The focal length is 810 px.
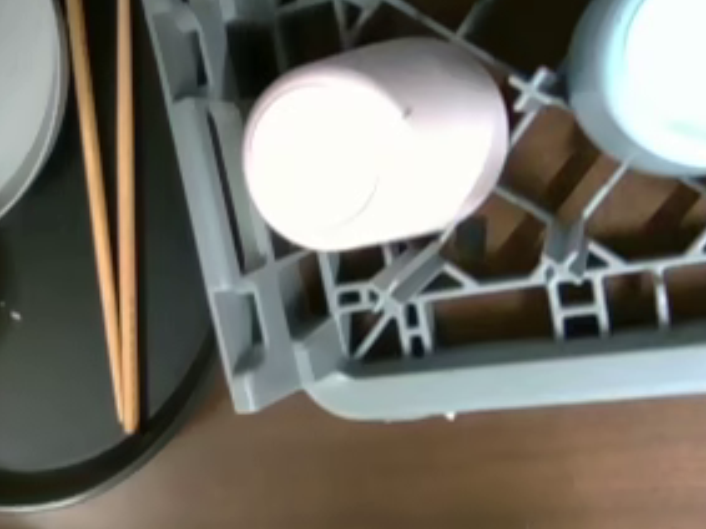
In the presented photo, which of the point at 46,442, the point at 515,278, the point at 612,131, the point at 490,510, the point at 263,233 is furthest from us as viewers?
the point at 46,442

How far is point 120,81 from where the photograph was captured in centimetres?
37.0

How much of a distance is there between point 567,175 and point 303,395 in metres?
0.152

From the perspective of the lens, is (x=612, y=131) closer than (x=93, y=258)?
Yes

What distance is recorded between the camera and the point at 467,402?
33.4 cm

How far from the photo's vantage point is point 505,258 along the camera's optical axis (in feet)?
1.138

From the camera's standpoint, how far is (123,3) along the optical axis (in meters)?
0.364

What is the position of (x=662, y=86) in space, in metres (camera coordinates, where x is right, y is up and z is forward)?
(0.079, 0.046, 0.228)

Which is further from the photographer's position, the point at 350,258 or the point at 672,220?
the point at 350,258

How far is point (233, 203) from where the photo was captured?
0.922ft

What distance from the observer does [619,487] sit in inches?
13.95

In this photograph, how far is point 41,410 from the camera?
1.401 feet

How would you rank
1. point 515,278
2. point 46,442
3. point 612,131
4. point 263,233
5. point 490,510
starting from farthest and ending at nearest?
point 46,442
point 490,510
point 515,278
point 263,233
point 612,131

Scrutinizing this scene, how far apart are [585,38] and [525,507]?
0.205m

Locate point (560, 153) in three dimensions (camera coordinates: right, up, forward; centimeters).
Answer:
(7.8, 4.3, 33.5)

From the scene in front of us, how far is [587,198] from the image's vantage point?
332 mm

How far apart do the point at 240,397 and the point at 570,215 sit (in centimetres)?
14.9

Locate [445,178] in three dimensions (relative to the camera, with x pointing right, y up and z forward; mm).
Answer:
(27, 27, 264)

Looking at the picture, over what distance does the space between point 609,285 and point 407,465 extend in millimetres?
120

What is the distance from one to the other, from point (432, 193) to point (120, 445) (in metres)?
0.240

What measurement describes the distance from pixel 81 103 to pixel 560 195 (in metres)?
0.219

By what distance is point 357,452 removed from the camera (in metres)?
0.384

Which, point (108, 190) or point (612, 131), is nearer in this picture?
point (612, 131)
